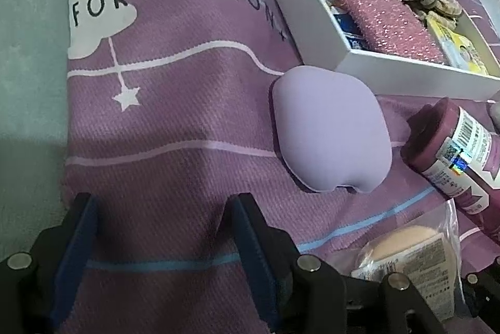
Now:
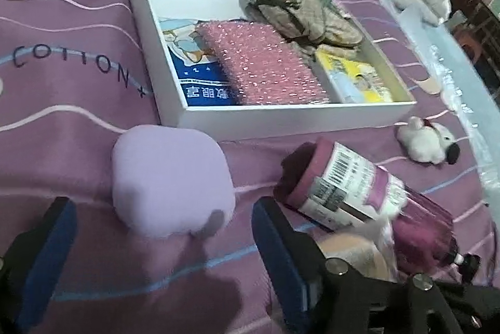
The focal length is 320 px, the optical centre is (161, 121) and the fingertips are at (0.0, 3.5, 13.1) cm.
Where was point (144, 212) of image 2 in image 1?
[317, 160]
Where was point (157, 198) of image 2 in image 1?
[328, 146]
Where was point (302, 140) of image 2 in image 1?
[423, 103]
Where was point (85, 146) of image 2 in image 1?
[247, 88]
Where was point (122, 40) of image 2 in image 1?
out of view
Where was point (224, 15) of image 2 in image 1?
out of view
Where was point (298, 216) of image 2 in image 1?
[423, 179]
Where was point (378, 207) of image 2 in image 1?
[495, 174]
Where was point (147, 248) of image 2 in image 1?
[315, 201]
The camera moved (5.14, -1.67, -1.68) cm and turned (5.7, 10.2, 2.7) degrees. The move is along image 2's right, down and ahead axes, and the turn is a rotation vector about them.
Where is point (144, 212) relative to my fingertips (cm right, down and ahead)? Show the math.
In image 1: (317, 160)
Lens distortion: too large to triangulate
Depth ≈ 14.0 cm
Right of the camera = (x - centre x) × depth / focal length = (144 - 161) × 14.0 / 320 = -0.7 cm
Down from the camera = (y - centre y) × depth / focal length = (212 - 121) × 14.0 / 320 = 4.0 cm
From the fingertips = (right, down, depth) - fingertips = (-0.7, 4.0, 14.0) - (0.0, 3.5, 13.1) = (-0.7, 0.5, 0.9) cm
Between the fingers? maybe
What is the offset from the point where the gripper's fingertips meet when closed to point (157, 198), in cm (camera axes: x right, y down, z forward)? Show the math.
In image 1: (328, 146)
Lens distortion: too large to triangulate
Depth ≈ 14.2 cm
Right of the camera = (x - centre x) × depth / focal length = (157 - 161) × 14.2 / 320 = -0.2 cm
Down from the camera = (y - centre y) × depth / focal length = (198 - 121) × 14.2 / 320 = 3.4 cm
From the fingertips = (right, down, depth) - fingertips = (-0.2, 3.4, 14.2) - (0.0, 3.5, 13.1) = (-0.2, -0.1, 1.1) cm
Between the fingers? maybe
